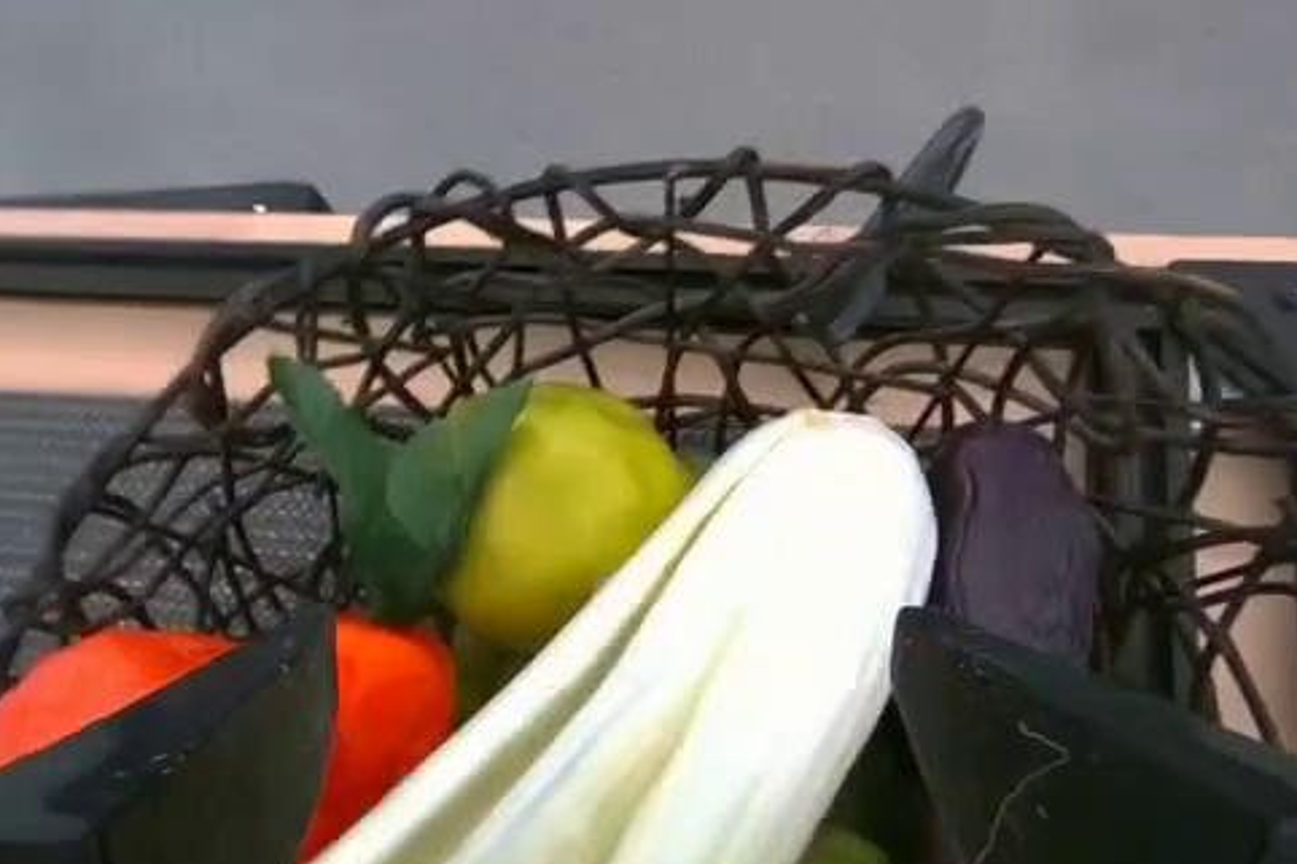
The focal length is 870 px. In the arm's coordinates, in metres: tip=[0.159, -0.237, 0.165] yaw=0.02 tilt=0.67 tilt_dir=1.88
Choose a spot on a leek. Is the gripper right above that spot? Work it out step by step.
Leek: pixel (690, 671)
Spot straight below the gripper: (665, 667)
Offset right in the picture ≈ 0.004 m
Offset up in the picture ≈ -0.001 m
Picture right, in the arm's axes = (cos(yaw), sin(yaw)) = (cos(0.02), sin(0.02)) = (1.000, 0.020)
Picture up, in the arm's axes = (-sin(yaw), cos(yaw)) = (-0.020, 1.000)
Move = offset right · picture right + offset up · picture up = 0.004 · (1.000, 0.020) + (-0.001) · (-0.020, 1.000) = (0.004, -0.001) m
Goal = tip + move = (0.159, -0.237) + (0.004, -0.001) = (0.163, -0.238) m
Length of the move = √(0.004² + (-0.001)²) = 0.004 m
Lined up (within 0.02 m)? 0.004 < 0.02, so yes
